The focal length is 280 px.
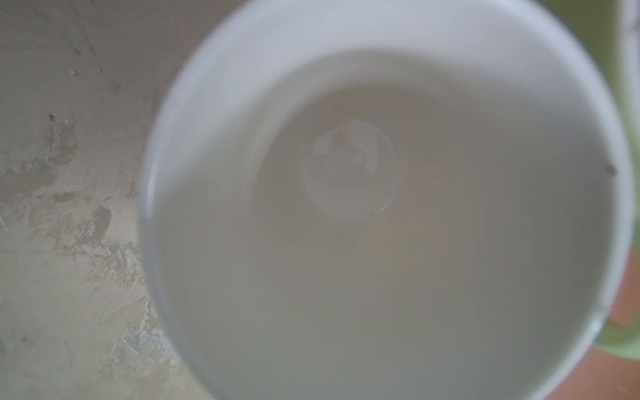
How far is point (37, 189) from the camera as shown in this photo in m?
0.16

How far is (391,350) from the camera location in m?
0.07

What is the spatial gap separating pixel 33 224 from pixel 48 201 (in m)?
0.02

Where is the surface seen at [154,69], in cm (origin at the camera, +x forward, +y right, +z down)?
(14.2, -8.2, -6.1)

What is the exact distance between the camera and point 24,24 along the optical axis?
14.1 cm

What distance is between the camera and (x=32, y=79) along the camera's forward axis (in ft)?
0.48

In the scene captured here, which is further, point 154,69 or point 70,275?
point 70,275

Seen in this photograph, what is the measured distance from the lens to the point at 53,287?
17.2cm

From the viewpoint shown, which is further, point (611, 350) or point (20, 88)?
point (20, 88)

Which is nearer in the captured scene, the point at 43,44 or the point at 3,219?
the point at 43,44

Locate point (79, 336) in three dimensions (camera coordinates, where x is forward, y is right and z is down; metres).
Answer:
(0.179, -0.142, 0.075)

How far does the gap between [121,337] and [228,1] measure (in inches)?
7.32

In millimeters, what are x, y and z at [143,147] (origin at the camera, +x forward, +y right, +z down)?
(151, -92, -26)

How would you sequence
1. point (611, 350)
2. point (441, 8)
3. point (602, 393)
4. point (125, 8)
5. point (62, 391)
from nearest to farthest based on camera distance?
point (441, 8) → point (611, 350) → point (125, 8) → point (602, 393) → point (62, 391)

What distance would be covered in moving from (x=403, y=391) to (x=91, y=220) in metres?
0.18

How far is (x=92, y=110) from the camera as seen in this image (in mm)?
148

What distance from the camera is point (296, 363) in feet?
0.23

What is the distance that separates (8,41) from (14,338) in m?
0.16

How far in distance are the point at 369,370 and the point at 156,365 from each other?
16.4 cm

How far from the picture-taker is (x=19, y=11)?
140 millimetres

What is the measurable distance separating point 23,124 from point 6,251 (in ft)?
0.23

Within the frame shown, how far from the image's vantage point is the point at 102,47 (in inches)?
5.55

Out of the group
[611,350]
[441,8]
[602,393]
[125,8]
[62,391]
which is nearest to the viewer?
[441,8]
